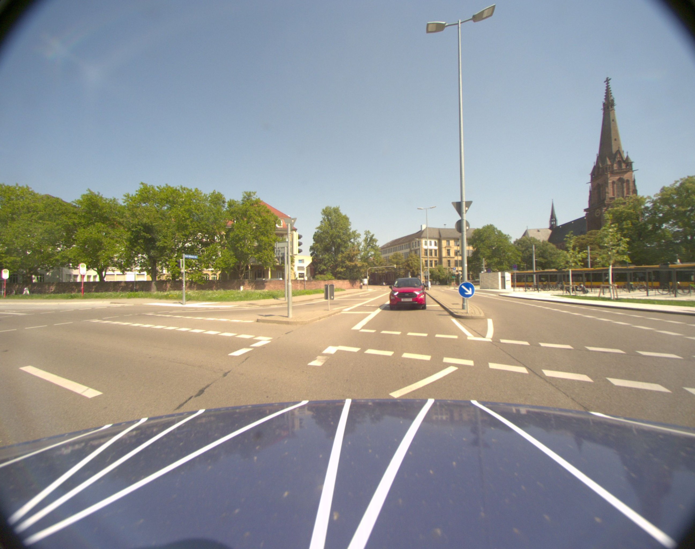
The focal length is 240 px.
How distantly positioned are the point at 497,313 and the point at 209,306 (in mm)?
17361

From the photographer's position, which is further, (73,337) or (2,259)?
(2,259)

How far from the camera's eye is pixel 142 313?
12.9m

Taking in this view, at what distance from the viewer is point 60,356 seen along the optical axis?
5.70 m

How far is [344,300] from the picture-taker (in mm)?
22148

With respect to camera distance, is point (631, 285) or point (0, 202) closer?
point (631, 285)

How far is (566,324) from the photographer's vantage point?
7.78 meters

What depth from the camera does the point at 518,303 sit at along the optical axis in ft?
47.2

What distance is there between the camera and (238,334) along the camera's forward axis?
7.41 meters

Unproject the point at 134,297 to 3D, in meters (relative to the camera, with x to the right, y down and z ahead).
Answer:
(-19.20, 1.86, 21.90)

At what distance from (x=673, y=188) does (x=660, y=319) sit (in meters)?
65.9

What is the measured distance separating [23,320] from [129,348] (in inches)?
429

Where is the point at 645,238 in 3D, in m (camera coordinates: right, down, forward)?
(59.31, -7.76, 48.80)

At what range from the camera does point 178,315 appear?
12.3 metres

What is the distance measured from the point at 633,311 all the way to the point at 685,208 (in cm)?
5924

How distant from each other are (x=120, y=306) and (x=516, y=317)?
2318 cm

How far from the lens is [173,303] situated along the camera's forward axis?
1852 cm

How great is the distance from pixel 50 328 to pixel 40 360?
600 centimetres

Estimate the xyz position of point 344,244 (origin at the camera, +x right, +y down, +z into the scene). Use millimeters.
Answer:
(-1149, -9196, 67523)

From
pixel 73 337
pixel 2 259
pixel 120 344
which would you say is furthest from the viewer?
pixel 2 259

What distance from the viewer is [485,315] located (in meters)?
9.60

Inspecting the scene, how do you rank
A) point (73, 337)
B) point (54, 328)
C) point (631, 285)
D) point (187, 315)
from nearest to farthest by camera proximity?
1. point (73, 337)
2. point (54, 328)
3. point (187, 315)
4. point (631, 285)

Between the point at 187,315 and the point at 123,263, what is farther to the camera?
the point at 123,263
